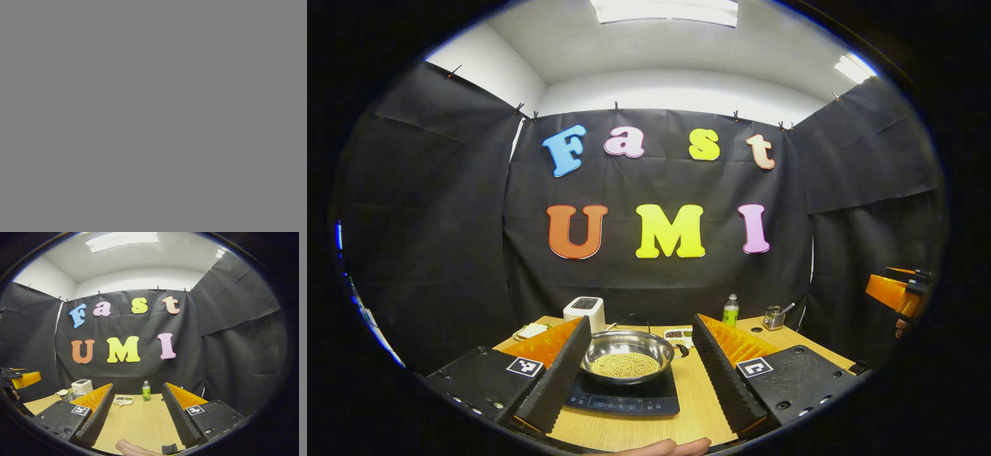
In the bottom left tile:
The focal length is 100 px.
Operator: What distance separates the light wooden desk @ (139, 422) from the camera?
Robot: 40.2 cm
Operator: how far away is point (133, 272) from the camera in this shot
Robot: 156.6 cm
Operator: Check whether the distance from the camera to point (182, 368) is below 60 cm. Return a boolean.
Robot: false
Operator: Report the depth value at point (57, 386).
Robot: 73.0 cm
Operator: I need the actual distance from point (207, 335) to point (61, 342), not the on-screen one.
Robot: 179.9 cm
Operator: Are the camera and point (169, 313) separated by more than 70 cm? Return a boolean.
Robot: true
